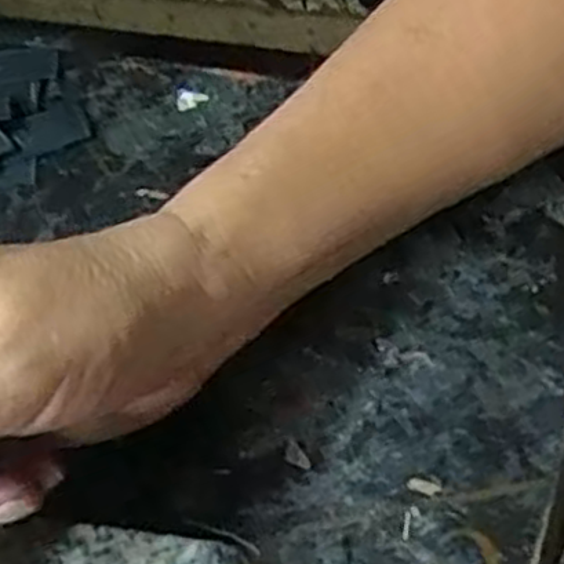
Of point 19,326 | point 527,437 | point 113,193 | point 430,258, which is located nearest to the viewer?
point 19,326

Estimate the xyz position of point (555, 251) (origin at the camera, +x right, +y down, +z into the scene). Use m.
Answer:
(0.090, -0.010, 0.301)

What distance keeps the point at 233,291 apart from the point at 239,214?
0.86 inches

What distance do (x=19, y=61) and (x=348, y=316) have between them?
0.717 ft

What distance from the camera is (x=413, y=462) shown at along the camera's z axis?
0.265 m

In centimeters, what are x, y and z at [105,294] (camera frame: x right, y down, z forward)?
(-4.4, 0.3, 23.6)

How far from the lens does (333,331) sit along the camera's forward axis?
0.977 ft

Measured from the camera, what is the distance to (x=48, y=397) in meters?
0.225

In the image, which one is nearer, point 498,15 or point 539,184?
point 498,15

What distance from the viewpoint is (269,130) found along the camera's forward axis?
28.0 centimetres

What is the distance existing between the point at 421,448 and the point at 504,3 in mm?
141

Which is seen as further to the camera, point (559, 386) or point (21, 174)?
point (21, 174)

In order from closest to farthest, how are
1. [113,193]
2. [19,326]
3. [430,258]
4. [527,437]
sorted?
[19,326] < [527,437] < [430,258] < [113,193]

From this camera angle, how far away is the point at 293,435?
280mm

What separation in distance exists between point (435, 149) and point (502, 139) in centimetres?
2.6

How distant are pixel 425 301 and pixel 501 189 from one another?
0.167 ft

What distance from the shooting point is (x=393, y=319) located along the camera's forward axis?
0.977 ft

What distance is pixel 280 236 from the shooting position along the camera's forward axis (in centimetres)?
26.4

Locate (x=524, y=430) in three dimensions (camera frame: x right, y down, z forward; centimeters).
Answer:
(7.0, 4.3, 26.3)

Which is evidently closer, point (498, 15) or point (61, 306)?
point (61, 306)

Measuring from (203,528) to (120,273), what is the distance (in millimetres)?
78

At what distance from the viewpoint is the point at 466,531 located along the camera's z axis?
0.249m

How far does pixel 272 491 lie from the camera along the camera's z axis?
0.270m
